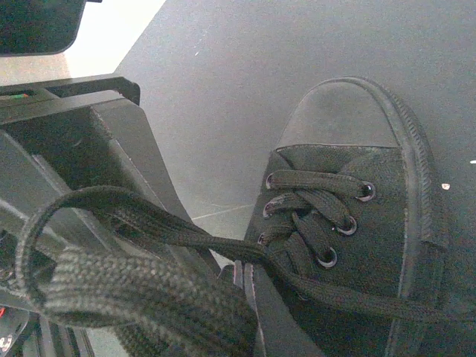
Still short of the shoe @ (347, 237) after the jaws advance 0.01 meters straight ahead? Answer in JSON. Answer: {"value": true}
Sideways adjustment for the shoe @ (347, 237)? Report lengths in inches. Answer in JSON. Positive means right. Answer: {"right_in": 1.7}
